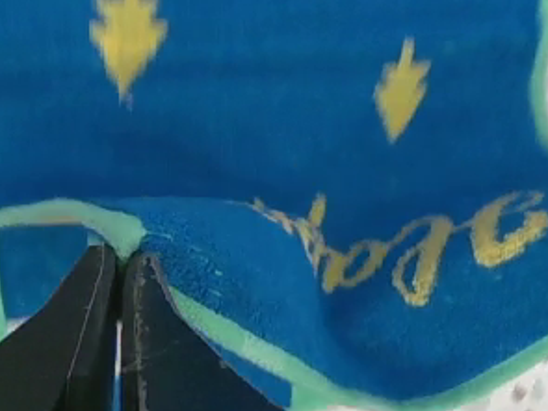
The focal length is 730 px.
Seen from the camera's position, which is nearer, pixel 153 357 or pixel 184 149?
pixel 153 357

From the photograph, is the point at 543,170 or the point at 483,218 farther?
the point at 543,170

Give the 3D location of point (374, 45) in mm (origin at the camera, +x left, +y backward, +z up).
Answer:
(-39, -291, 63)

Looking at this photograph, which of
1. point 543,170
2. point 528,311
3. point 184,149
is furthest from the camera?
point 543,170

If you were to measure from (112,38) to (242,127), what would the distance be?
0.06 metres

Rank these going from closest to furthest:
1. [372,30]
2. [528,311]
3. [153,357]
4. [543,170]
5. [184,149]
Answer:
[153,357] → [528,311] → [184,149] → [372,30] → [543,170]

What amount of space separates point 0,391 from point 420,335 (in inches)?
7.28

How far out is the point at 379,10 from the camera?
0.29 meters

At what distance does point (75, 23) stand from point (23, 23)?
0.02 meters

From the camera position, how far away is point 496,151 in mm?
335

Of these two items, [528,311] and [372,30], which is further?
[372,30]

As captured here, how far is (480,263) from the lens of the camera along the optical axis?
24.4 centimetres

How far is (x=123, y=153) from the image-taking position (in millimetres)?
254

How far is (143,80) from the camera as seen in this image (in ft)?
0.82

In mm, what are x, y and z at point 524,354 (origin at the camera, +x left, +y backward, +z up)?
(-74, -236, -44)

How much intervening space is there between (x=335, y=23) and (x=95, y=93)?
0.10m

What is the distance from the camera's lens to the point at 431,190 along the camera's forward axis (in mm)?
322

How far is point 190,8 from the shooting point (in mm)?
250

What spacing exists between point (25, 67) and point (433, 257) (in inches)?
5.90

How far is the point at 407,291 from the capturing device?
0.831 feet

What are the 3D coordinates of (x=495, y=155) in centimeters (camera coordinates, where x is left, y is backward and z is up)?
(-9.5, -33.5, 2.3)

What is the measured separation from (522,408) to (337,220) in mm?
171

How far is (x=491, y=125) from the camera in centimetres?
33.1
